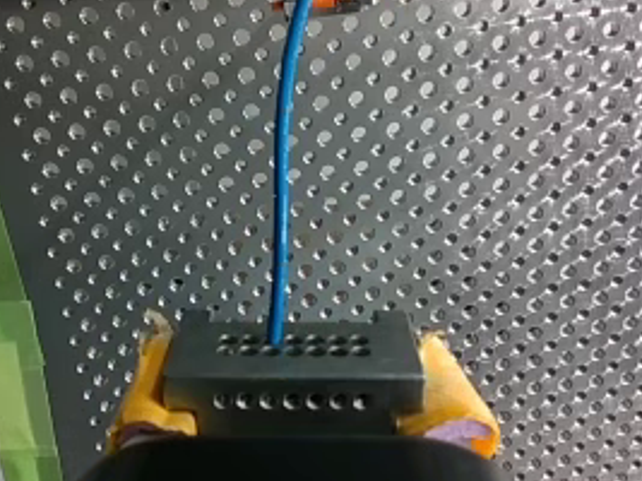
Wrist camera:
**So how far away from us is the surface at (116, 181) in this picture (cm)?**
41.9 centimeters.

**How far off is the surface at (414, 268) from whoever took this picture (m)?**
0.449 meters.

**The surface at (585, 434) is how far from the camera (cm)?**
49.8 centimeters.

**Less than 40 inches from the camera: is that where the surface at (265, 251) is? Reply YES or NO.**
YES.

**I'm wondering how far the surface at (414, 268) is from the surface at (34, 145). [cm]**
23.6 centimeters.

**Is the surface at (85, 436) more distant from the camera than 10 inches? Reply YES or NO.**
YES.

